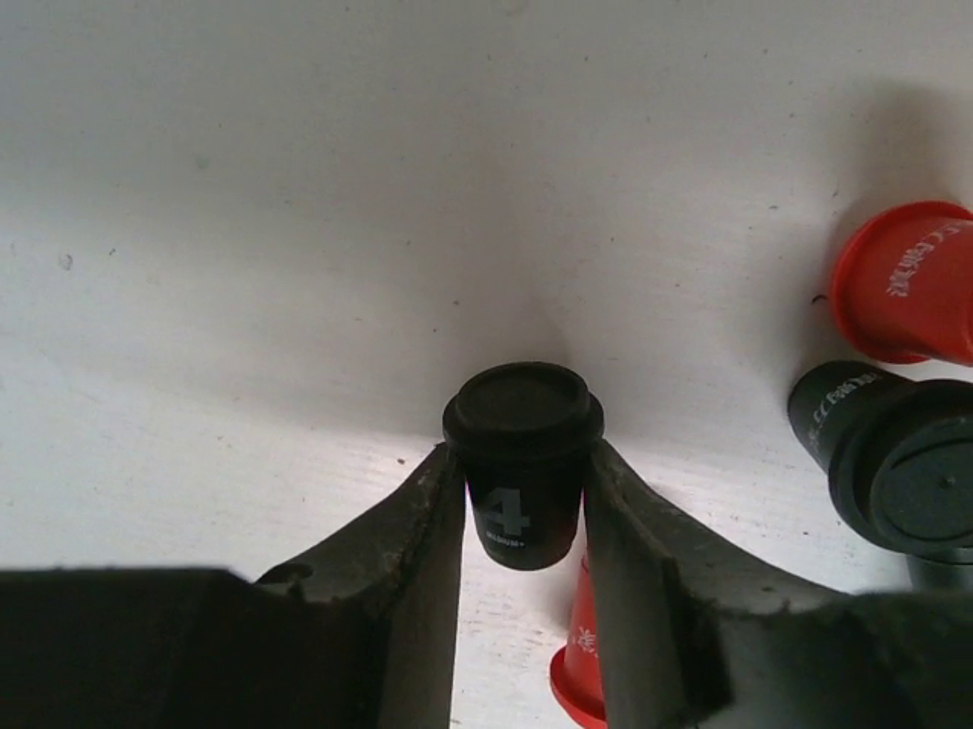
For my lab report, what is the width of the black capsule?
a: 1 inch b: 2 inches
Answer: a
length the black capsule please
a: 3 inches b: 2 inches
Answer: b
